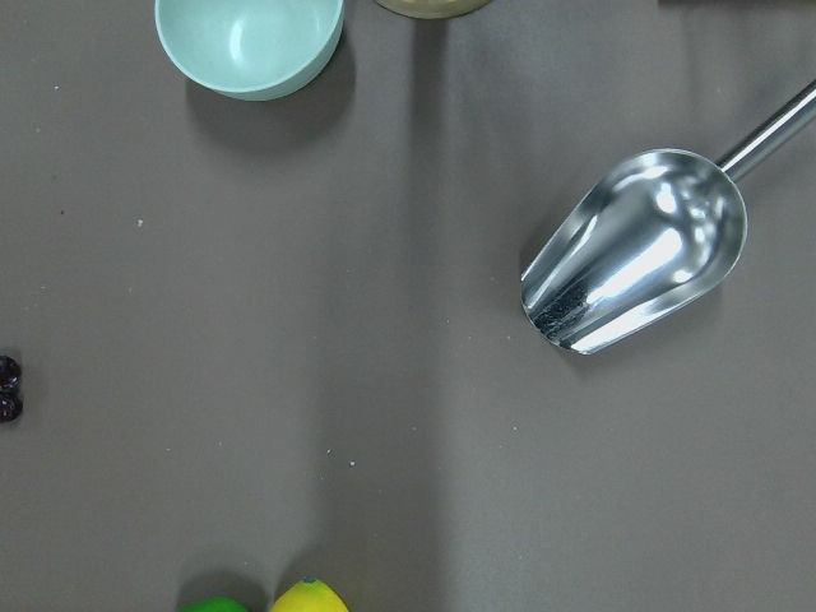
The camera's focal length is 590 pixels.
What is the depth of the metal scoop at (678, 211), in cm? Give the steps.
Physical span ~ 9.4 cm
Endpoints: (645, 152), (719, 284)
Apparent span = sqrt((719 - 645)**2 + (284 - 152)**2) = 151 px
Distance from the camera = focal length * physical span / apparent span = 590 * 9.4 / 151 = 36.7 cm
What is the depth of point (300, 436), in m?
0.431
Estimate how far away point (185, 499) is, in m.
0.438
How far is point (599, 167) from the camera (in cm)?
41.7
